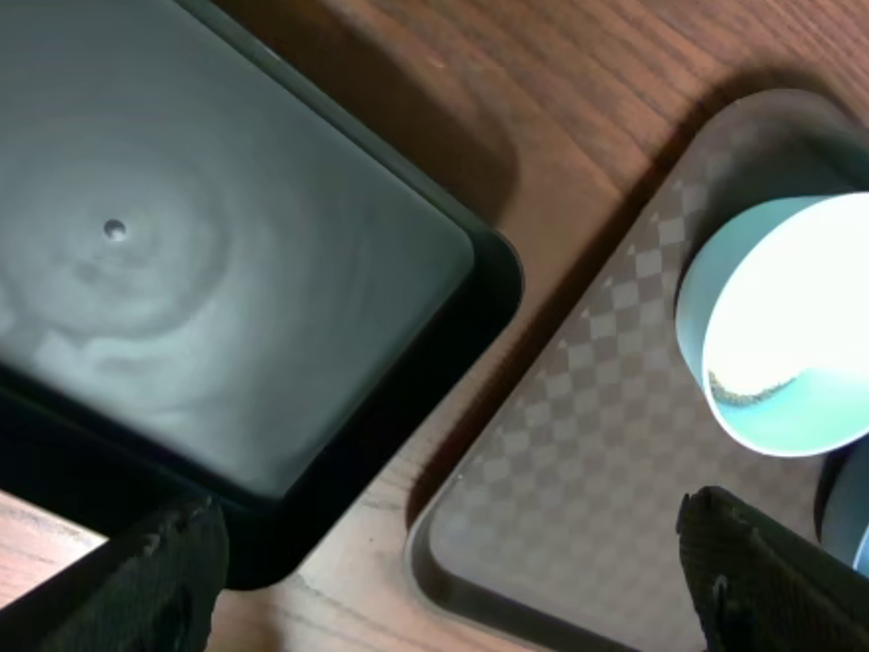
Which way should the end effector shift to line up with the black tray at (10, 72), left or right? Use a full sentence.
Answer: From the hand's current position, the black tray at (10, 72) is to the left.
After going 30 cm forward, am I still short of the black tray at (10, 72)?
Answer: Nope
need the TCP aimed at the black tray at (10, 72), camera frame up or down? Use a full sentence.
Answer: To be aimed dead at the black tray at (10, 72), I should move in my camera view up.
